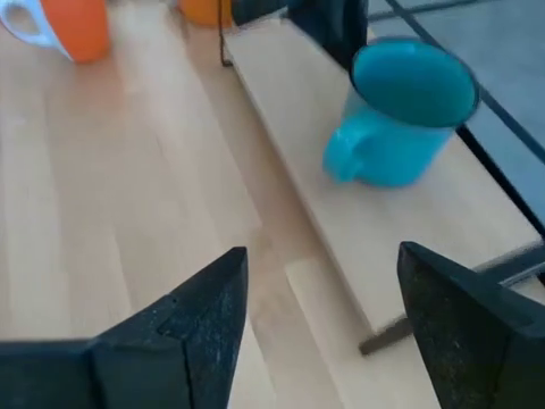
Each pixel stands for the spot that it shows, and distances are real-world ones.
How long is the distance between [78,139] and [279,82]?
24.0 centimetres

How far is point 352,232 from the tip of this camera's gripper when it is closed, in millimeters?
235

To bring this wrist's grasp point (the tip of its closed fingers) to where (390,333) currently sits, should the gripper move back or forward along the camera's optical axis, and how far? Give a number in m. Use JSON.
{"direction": "forward", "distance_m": 0.184}

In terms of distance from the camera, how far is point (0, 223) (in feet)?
1.199

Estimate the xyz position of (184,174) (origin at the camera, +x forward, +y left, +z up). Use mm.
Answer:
(410, 97, 33)

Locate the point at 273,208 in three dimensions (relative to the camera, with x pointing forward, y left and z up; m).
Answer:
(0.395, -0.001, -0.004)

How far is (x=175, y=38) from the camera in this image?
0.537m

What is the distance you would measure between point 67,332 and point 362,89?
1.114 feet

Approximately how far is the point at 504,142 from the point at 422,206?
1.596m

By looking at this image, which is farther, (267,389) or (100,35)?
(100,35)

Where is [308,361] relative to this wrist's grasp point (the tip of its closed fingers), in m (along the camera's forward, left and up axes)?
(0.207, -0.017, -0.117)

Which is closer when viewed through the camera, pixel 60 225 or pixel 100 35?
pixel 60 225

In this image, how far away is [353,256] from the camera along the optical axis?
0.323 m

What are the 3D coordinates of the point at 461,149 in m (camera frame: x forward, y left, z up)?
(0.401, -0.210, 0.061)

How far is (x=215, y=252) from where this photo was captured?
36.4 centimetres

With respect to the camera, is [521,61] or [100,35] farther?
[521,61]

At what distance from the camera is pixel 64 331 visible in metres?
0.317

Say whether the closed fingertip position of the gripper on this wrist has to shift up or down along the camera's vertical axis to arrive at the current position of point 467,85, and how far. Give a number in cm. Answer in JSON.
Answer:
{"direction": "up", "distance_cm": 12.3}

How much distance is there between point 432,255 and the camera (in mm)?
97

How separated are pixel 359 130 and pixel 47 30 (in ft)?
1.300

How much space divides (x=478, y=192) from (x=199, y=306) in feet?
1.241

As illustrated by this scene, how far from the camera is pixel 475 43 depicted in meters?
2.014

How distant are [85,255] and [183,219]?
96mm

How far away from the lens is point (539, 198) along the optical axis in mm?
1480

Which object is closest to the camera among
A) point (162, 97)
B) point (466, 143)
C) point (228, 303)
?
point (228, 303)

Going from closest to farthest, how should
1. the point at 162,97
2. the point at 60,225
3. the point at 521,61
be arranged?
the point at 60,225
the point at 162,97
the point at 521,61

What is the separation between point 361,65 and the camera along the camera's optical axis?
0.332 meters
